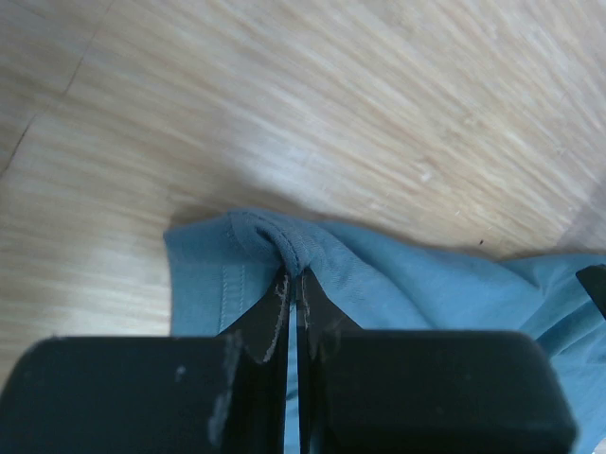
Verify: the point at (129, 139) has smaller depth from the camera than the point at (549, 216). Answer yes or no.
yes
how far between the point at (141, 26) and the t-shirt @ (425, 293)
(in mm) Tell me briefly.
Straight-line distance, the point at (141, 26) to the t-shirt @ (425, 293): 178 mm.
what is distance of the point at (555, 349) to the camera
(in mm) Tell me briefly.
The distance from the camera to the point at (555, 349) is 289 mm.
